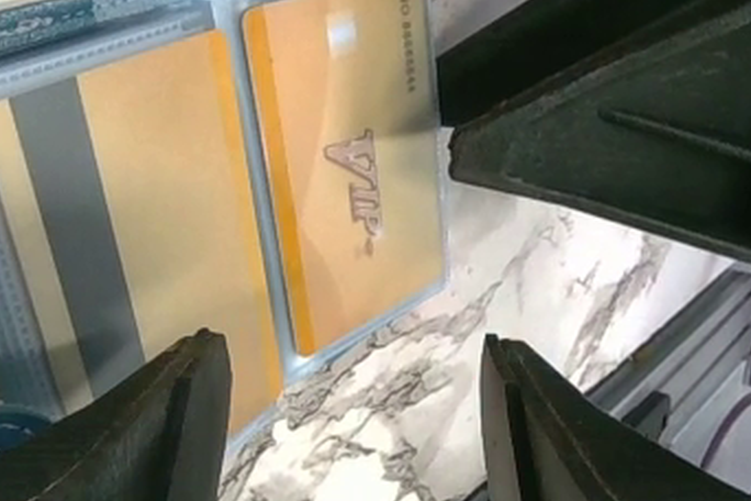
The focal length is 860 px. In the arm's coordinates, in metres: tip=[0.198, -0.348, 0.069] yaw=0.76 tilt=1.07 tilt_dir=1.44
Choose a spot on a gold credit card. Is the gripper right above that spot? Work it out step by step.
Gold credit card: pixel (337, 53)
Where the gripper would land: (192, 312)
Offset right in the image ≈ 0.049 m
Offset up in the image ≈ 0.047 m
Image right, in the arm's axes = (cos(yaw), sin(yaw)) = (cos(0.76), sin(0.76)) = (0.725, 0.689)
Image up, in the arm's axes = (-sin(yaw), cos(yaw)) = (-0.689, 0.725)
Move = offset right · image right + offset up · image up = 0.049 · (0.725, 0.689) + 0.047 · (-0.689, 0.725) = (0.003, 0.068) m
New position = tip + move = (0.198, -0.348) + (0.003, 0.068) = (0.201, -0.280) m
Length of the move = √(0.003² + 0.068²) = 0.068 m
Lined up (within 0.02 m)? 0.068 ≥ 0.02, so no
